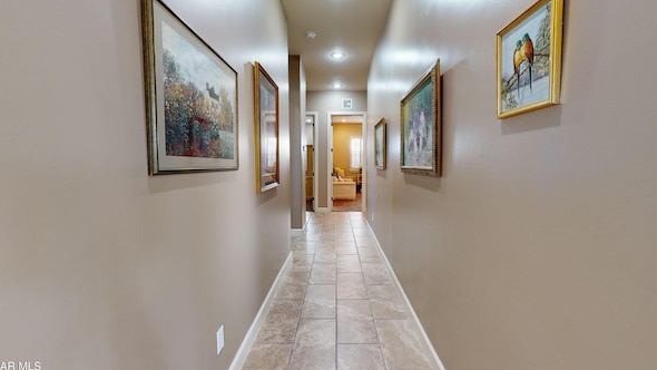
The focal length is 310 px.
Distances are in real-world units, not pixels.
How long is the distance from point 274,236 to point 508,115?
7.33 feet

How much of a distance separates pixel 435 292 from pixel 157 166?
157 cm

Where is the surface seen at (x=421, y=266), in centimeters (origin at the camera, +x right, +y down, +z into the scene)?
(63, 55, 206)

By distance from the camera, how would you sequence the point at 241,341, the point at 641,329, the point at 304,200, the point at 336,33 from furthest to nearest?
1. the point at 304,200
2. the point at 336,33
3. the point at 241,341
4. the point at 641,329

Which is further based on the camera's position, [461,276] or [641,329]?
[461,276]

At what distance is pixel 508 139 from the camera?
105cm

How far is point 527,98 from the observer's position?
0.92 meters

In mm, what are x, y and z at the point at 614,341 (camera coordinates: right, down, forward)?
(618, 338, 654)

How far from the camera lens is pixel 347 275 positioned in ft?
10.8

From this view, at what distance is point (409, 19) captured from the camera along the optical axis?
241 cm

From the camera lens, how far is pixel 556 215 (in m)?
0.82

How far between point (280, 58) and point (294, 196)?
2466 millimetres

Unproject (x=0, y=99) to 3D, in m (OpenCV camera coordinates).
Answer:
(-0.57, -0.15, 0.54)

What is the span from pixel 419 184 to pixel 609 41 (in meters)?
1.52

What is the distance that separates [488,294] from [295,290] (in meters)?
2.07

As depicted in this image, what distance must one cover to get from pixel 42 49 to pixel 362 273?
316 cm

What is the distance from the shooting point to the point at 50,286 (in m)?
0.63

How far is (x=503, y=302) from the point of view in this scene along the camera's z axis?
107cm

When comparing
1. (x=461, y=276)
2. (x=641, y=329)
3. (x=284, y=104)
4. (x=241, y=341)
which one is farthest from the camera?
(x=284, y=104)

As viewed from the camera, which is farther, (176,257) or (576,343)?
(176,257)

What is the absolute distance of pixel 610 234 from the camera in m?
0.66

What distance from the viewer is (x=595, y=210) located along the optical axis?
0.70 m
